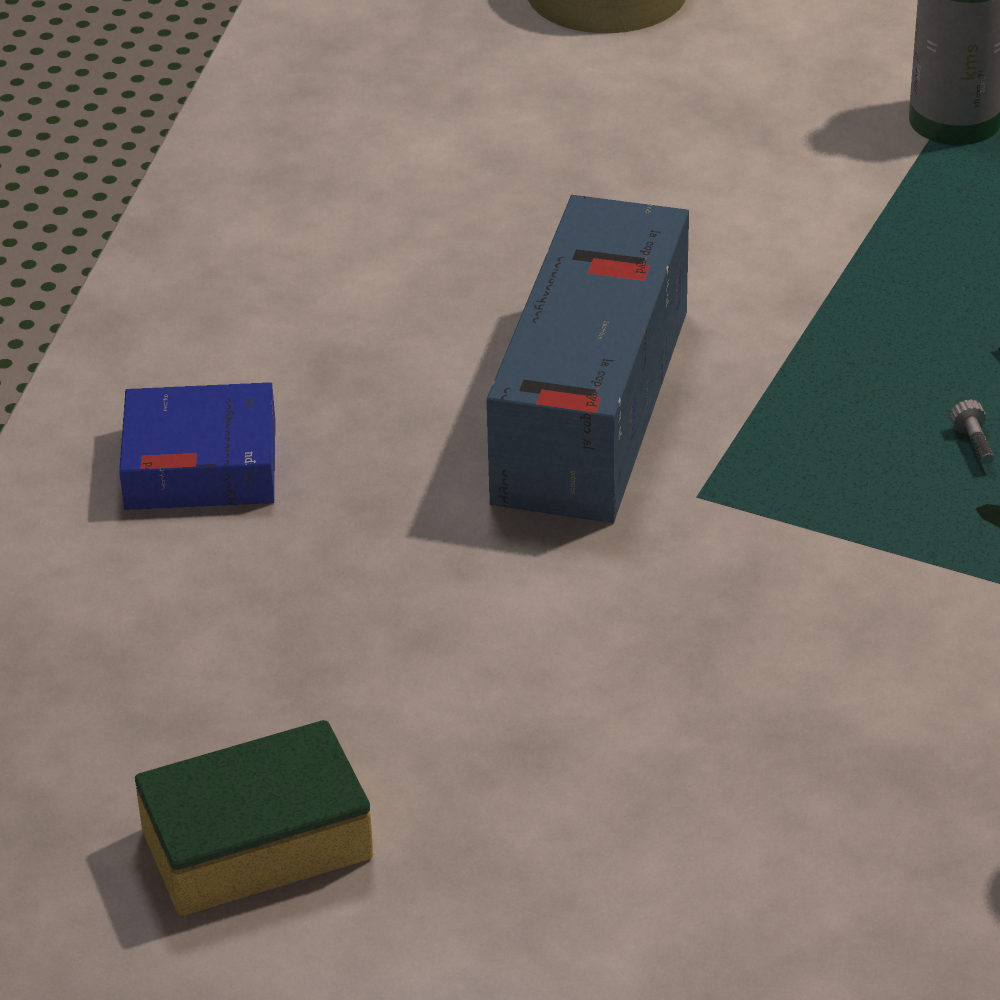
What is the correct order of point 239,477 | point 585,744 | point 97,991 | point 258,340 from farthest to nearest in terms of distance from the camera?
1. point 258,340
2. point 239,477
3. point 585,744
4. point 97,991

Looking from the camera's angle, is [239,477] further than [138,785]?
Yes

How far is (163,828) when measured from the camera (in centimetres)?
146.4

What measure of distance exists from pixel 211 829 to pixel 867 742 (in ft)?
1.112

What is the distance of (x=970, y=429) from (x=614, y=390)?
21.6 centimetres

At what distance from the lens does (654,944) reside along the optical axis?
1453mm

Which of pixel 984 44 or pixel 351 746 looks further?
pixel 984 44

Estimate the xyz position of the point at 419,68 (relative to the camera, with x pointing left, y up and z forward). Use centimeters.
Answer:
(5.4, 28.9, 204.6)

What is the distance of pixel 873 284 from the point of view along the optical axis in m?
1.850

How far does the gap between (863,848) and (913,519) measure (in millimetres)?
251

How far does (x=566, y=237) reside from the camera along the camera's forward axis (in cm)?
176.3

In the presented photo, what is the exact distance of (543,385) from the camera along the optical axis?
1.658 meters

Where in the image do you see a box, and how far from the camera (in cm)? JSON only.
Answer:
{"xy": [588, 359], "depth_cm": 167.5}

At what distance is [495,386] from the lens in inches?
65.30

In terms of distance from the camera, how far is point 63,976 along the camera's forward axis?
1.446 m

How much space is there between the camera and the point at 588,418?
1642 millimetres

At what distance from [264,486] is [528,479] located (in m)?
0.147

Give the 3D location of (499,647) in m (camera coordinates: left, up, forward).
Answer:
(0.000, -0.078, 1.613)
